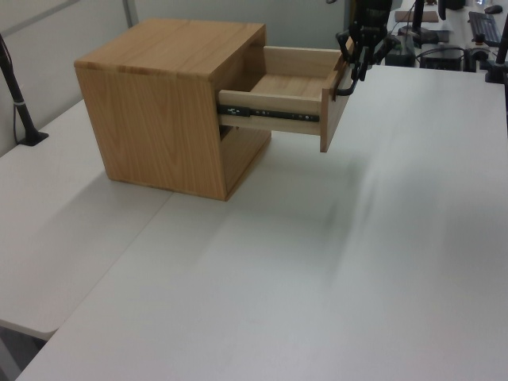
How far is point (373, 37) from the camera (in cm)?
102.9
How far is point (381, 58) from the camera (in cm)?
106.1
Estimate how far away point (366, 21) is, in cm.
99.7
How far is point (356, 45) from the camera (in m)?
1.046
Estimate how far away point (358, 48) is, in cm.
104.3
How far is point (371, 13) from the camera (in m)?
0.987
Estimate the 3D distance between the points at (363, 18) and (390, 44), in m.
0.091
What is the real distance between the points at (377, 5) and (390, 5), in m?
0.034
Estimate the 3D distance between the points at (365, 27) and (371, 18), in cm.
3.5
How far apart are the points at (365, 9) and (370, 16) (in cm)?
1.7
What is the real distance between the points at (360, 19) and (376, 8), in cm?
3.8
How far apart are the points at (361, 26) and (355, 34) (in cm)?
2.0
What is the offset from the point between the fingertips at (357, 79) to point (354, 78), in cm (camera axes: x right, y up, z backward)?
-1.0, -0.1, 1.3
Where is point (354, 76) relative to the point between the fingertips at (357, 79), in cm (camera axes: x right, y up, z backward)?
-1.0, 0.4, 1.3
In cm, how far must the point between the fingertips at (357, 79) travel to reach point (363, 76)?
1.9
